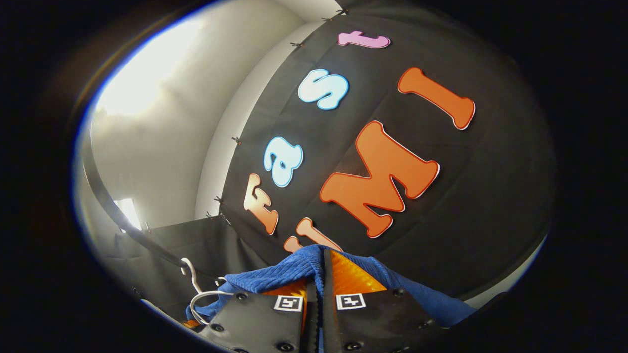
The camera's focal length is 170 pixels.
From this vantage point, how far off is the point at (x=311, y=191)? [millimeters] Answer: About 674 mm.
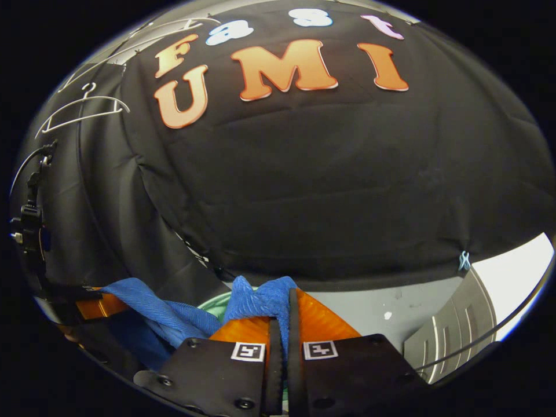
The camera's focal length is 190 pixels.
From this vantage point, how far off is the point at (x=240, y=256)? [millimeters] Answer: About 1029 mm.
